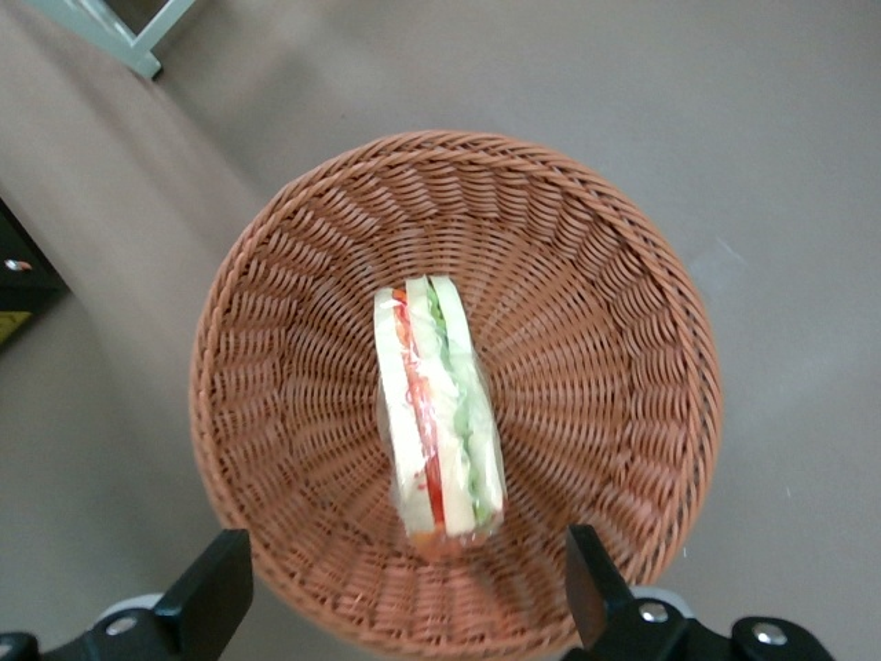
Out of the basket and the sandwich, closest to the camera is the sandwich.
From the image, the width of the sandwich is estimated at 5 centimeters.
